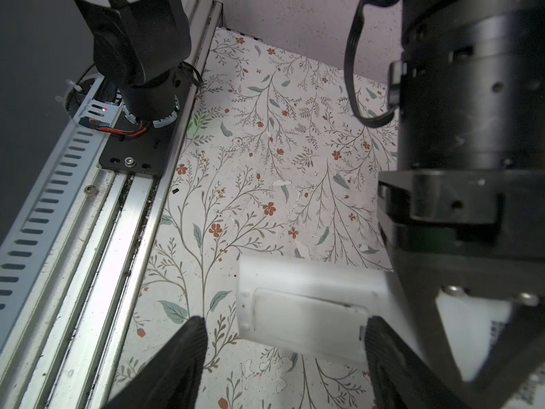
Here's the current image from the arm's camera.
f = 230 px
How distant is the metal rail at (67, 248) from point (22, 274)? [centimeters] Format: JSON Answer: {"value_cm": 3.7}
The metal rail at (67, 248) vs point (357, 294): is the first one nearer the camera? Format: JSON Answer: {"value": false}
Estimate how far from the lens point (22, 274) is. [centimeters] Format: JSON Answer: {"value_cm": 23.6}
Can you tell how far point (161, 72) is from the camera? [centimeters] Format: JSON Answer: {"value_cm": 25.1}
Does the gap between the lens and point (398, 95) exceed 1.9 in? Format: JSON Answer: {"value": true}
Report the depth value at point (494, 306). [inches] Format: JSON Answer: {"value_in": 3.6}
